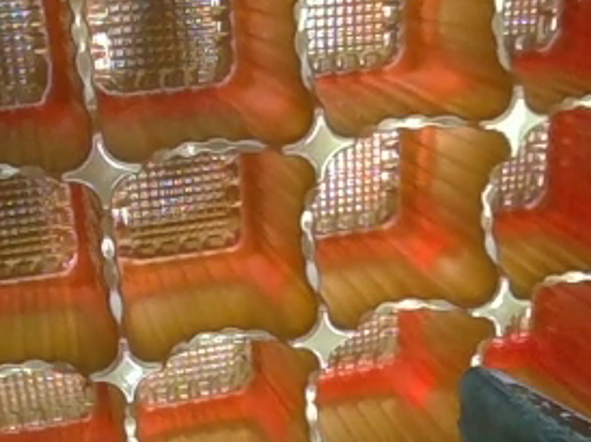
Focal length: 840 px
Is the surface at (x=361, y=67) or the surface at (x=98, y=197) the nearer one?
The surface at (x=98, y=197) sits closer.
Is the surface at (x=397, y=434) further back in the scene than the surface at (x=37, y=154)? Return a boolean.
True
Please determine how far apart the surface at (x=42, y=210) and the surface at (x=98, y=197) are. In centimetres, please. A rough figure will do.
Around 5 centimeters.
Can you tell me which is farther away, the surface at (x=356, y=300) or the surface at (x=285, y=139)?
The surface at (x=356, y=300) is the more distant one.
